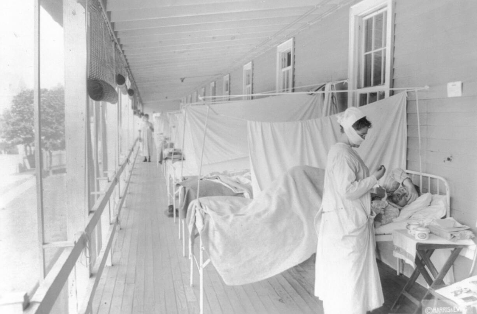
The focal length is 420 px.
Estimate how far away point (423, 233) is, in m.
3.131
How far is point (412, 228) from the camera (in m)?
3.252
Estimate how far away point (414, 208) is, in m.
3.781
